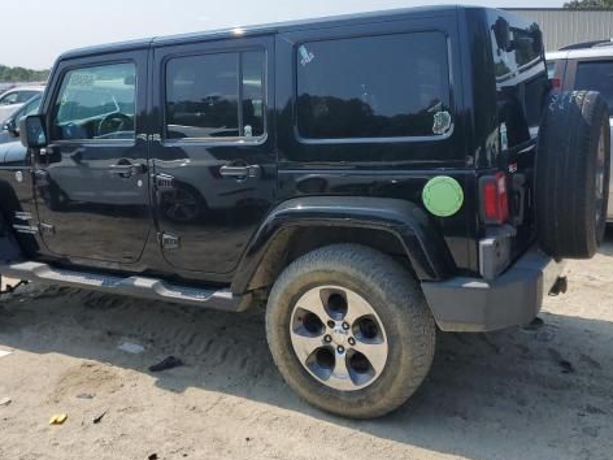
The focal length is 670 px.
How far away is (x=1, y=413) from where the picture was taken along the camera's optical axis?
3692 mm

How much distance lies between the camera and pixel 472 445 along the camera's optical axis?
3.24 meters

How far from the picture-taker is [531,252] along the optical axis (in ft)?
11.5

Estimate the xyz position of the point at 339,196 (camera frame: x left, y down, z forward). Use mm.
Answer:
(-163, -165, 3330)

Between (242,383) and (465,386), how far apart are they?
1.27m

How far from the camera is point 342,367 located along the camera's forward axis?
11.2 ft

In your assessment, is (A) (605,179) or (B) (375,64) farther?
(A) (605,179)

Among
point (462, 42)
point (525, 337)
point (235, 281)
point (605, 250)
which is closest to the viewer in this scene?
point (462, 42)

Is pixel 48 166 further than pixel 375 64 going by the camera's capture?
Yes

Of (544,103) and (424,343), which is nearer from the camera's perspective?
(424,343)

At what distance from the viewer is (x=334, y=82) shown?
336 cm

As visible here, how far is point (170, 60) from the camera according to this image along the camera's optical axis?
3.87 meters

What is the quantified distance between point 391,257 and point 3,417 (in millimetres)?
2272

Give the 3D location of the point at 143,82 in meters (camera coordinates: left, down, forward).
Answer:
(0.98, -0.88, 3.97)

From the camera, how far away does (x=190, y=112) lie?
3.83m

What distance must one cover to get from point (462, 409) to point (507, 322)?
27.1 inches

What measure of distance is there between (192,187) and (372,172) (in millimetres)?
1107

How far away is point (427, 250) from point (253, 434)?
4.19ft

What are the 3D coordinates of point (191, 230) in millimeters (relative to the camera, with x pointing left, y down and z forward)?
(664, 3, 3866)

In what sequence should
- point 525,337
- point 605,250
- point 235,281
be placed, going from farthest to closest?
1. point 605,250
2. point 525,337
3. point 235,281

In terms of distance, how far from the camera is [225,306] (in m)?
3.72

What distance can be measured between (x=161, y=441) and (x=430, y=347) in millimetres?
1406

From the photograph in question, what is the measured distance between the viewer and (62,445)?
11.0ft
